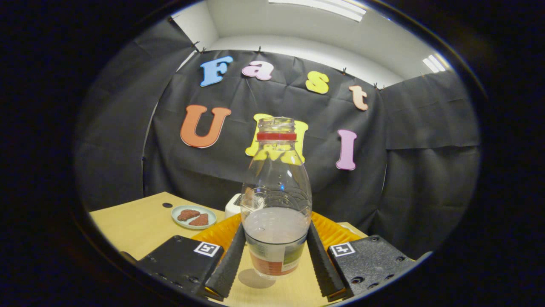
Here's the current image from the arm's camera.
the orange ridged mat at [336, 232] vs the pale green plate at [193, 216] closest: The orange ridged mat.
nearer to lens (the bottle at [276, 200] / the small dark disc at [167, 205]): The bottle.
more distant of the surface at [210, 131] / the surface at [274, 189]: The surface at [210, 131].
range the pale green plate at [193, 216] to the orange ridged mat at [336, 232]: 599 millimetres.
estimated depth of the surface at [290, 130]: 101 millimetres.
farther one between the surface at [178, 239] and the surface at [326, 166]: The surface at [326, 166].
d(the surface at [210, 131], the bottle at [276, 200]): 799 millimetres.
straight-line distance the surface at [178, 239] to the small dark disc at [167, 205]: 698 millimetres.
